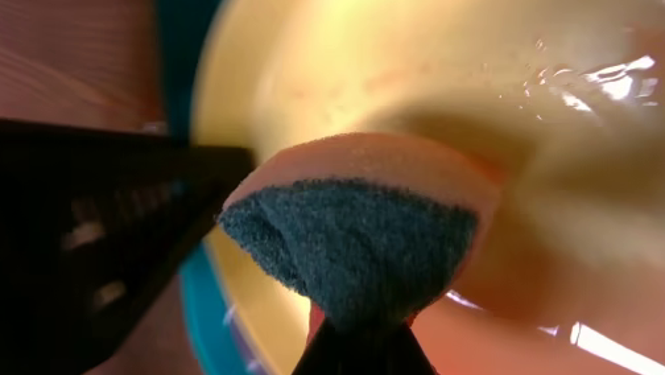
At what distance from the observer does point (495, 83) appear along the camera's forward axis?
0.352ft

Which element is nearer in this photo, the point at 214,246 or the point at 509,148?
the point at 509,148

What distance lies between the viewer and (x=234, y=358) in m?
0.219

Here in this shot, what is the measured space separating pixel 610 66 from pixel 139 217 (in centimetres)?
13.4

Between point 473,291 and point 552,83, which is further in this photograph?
point 473,291

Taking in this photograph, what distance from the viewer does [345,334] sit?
82 millimetres

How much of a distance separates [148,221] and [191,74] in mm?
63

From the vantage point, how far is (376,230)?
0.083 meters

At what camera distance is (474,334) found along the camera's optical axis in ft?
0.443

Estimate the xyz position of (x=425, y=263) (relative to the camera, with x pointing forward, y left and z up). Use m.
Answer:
(0.083, -0.018, -0.015)

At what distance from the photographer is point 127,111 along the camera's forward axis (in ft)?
0.749

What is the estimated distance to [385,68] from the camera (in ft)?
0.410

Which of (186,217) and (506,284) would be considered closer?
(506,284)

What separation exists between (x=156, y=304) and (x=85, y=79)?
0.460 feet

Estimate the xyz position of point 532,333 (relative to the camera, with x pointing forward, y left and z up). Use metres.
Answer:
(0.124, -0.059, -0.043)

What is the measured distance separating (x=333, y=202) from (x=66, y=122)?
0.258 m

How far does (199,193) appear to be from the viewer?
0.500 feet

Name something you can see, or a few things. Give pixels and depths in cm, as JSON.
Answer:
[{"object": "sponge", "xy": [355, 234], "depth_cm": 8.4}]
